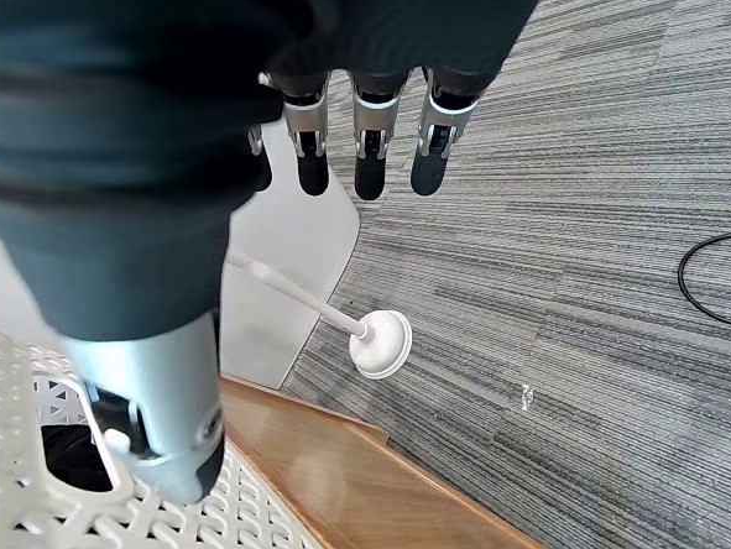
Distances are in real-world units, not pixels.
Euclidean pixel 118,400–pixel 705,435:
60 cm
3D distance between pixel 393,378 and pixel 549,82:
71 cm
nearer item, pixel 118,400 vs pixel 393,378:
pixel 118,400
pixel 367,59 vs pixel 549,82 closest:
pixel 367,59
